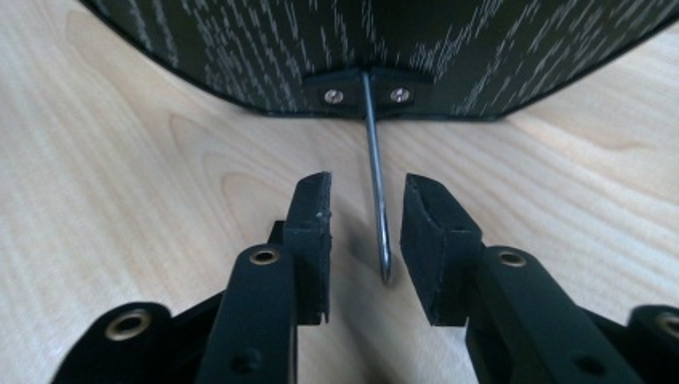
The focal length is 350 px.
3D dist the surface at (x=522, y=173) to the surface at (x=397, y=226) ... 54mm
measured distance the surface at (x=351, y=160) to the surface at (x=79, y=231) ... 103mm
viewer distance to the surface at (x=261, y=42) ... 114mm
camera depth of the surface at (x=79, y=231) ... 124mm
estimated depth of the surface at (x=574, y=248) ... 114mm
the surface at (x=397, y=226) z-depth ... 121mm
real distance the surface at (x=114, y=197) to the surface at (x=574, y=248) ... 165mm
